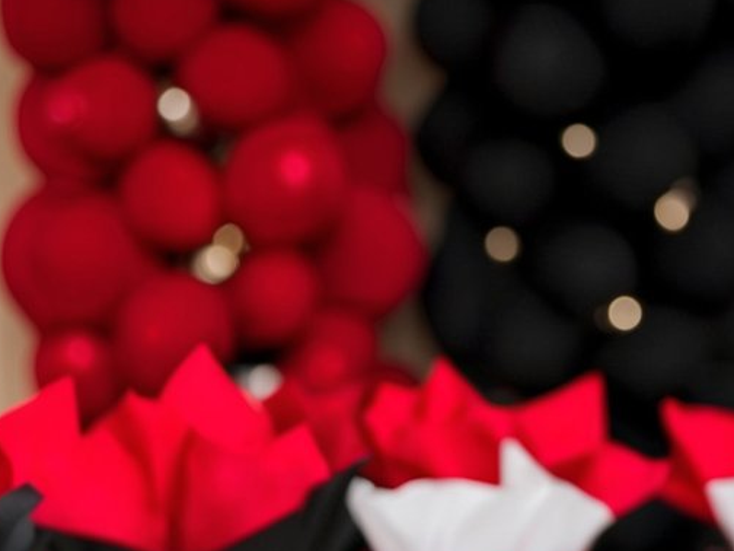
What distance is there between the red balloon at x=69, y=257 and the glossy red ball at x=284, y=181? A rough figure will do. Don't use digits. Twenty-two centimetres.
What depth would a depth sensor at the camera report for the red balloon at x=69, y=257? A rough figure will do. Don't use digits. Two hundred seventy centimetres.
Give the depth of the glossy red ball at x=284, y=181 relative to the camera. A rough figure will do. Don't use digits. Two hundred sixty-eight centimetres.
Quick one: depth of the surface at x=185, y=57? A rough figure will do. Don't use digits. Two hundred seventy-one centimetres.
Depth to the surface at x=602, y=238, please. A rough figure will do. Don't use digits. Two hundred seventy-eight centimetres.
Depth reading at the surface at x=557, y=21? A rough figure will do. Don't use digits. Two hundred seventy-one centimetres.
